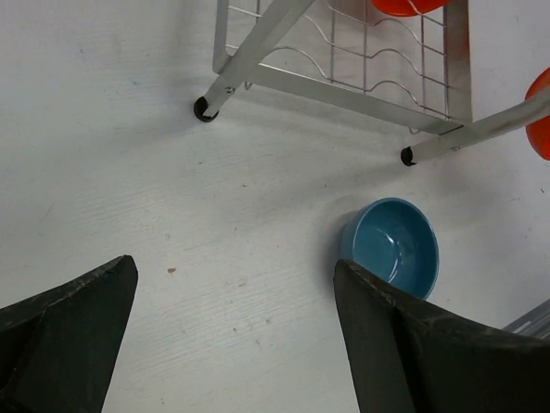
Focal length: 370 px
Which side should I shove the blue bowl at [388, 237] from, left or right, so it slides out of the frame across the closer side edge?
left
If we cropped this photo down to only its right half, would the blue bowl at [388, 237] still be in it?
yes
